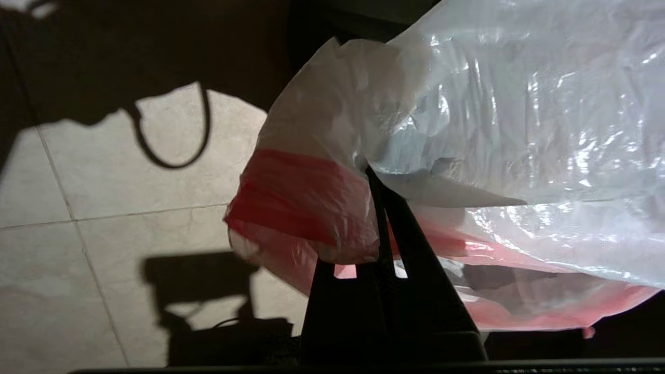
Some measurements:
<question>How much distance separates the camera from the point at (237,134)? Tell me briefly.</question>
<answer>378 millimetres or so.</answer>
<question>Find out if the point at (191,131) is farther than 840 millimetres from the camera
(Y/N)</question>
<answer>N</answer>
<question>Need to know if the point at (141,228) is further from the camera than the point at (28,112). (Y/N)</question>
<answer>Y</answer>
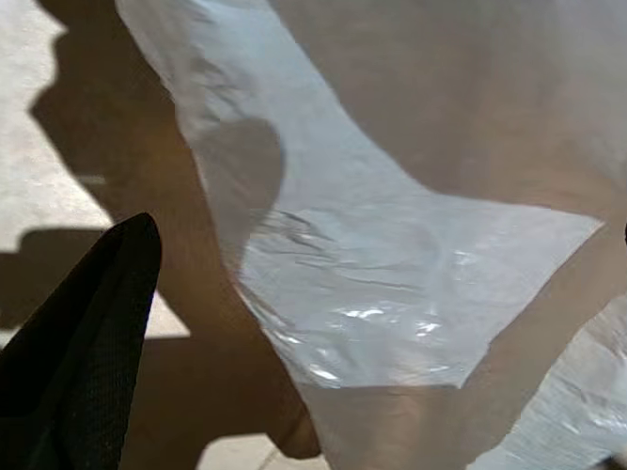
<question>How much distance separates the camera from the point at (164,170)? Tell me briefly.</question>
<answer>289 millimetres or so.</answer>
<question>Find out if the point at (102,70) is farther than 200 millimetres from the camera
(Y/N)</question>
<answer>Y</answer>
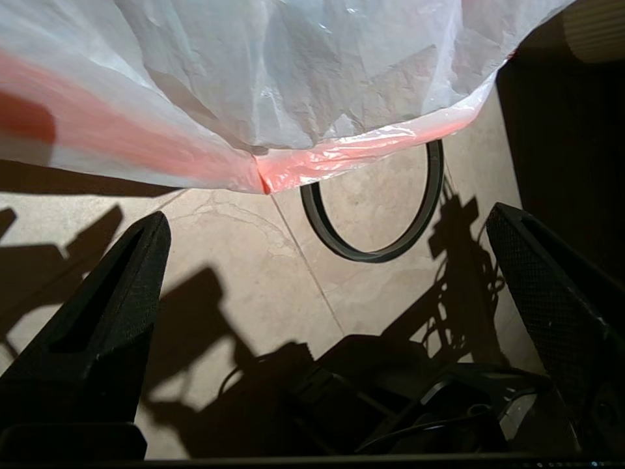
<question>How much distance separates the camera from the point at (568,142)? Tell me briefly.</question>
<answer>936 millimetres or so.</answer>
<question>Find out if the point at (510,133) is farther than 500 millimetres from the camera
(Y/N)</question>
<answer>Y</answer>
